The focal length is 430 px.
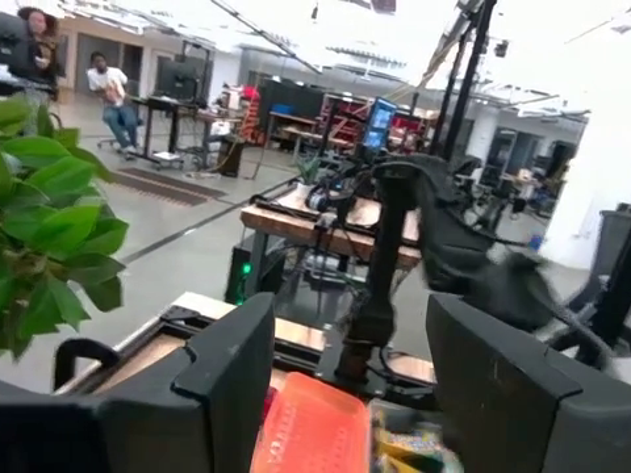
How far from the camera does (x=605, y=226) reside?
2.404 meters

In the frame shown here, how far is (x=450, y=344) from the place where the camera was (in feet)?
0.292

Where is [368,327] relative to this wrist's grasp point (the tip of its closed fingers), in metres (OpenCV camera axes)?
(0.081, 0.138, 0.625)

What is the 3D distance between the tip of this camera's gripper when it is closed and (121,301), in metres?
0.230

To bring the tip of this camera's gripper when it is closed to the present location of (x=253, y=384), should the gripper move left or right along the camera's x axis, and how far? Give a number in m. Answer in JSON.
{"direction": "left", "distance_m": 0.023}

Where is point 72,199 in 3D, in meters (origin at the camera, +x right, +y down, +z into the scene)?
(-0.146, -0.023, 0.257)

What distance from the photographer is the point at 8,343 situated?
234mm

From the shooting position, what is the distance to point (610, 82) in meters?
4.484

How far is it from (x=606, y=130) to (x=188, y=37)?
505.0 cm

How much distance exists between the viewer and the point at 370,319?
0.730m

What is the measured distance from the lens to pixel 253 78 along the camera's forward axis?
554.0cm

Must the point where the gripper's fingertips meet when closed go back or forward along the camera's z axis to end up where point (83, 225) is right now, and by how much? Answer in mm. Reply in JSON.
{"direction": "forward", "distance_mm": 116}

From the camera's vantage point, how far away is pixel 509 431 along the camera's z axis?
0.223 feet

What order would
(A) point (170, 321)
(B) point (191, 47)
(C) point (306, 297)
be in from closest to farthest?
1. (A) point (170, 321)
2. (C) point (306, 297)
3. (B) point (191, 47)

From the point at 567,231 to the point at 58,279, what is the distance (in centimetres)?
547.8

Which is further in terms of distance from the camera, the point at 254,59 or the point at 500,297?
the point at 254,59

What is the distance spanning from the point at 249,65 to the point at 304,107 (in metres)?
0.891

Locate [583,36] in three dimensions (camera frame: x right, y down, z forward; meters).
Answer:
(2.891, -2.167, 4.538)

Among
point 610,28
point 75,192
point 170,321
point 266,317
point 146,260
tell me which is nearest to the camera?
point 266,317

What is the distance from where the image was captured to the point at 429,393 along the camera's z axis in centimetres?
75.5

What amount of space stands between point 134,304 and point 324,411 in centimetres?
222.5

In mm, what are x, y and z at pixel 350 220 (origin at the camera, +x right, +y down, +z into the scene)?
(162, -76, 1987)

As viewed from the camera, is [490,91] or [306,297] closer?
[306,297]

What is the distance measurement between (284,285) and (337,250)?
1.049 m

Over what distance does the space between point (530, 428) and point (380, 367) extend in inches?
29.20

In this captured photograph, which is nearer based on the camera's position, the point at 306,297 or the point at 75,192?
the point at 75,192

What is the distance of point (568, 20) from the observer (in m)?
4.546
